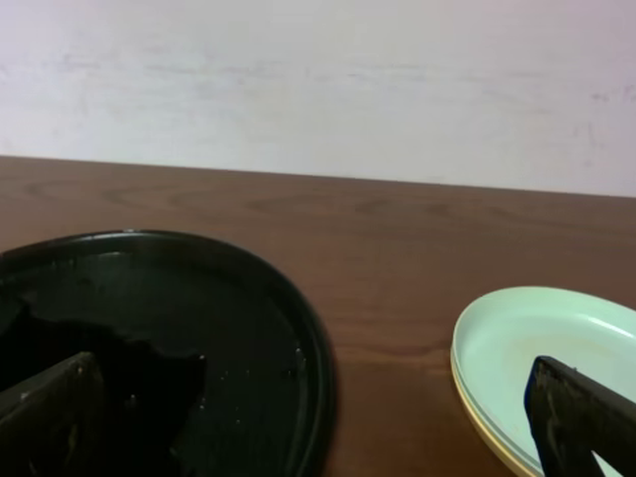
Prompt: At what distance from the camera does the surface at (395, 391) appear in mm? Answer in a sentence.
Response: It's about 296 millimeters away.

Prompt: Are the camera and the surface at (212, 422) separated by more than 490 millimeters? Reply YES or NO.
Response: NO

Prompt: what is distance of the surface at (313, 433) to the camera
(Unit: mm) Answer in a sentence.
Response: The camera is 256 millimeters from the surface at (313, 433).

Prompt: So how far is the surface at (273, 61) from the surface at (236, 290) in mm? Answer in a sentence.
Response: It's about 313 millimeters.

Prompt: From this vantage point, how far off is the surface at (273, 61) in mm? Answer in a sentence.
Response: It's 536 millimeters away.

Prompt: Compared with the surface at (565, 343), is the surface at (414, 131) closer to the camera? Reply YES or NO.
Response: NO

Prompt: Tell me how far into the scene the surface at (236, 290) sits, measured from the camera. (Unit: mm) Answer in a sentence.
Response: The depth is 375 millimeters.

